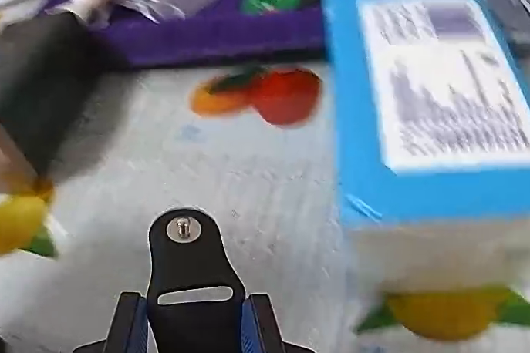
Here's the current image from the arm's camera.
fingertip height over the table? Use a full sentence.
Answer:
To bring its tips level with the table, the hand must descend 0.067 meters.
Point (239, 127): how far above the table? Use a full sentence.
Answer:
Relative to the table, the height of point (239, 127) is 0.000 meters.
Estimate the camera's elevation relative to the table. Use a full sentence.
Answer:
The lens's height over the table is 0.184 meters.
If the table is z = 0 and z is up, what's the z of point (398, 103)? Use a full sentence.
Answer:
Measured up from the table, point (398, 103) is at 0.058 meters.
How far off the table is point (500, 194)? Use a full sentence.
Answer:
Relative to the table, the height of point (500, 194) is 0.056 meters.
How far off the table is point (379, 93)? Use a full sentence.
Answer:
Measured up from the table, point (379, 93) is at 0.058 meters.
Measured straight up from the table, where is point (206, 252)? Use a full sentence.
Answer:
Measured up from the table, point (206, 252) is at 0.080 meters.
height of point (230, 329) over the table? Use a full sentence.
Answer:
Point (230, 329) is 0.078 meters above the table.
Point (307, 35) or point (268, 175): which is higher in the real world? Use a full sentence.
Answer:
Of point (307, 35) and point (268, 175), point (307, 35) is higher.
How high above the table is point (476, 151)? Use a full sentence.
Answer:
Measured up from the table, point (476, 151) is at 0.057 meters.
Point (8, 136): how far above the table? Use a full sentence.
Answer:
Measured up from the table, point (8, 136) is at 0.044 meters.
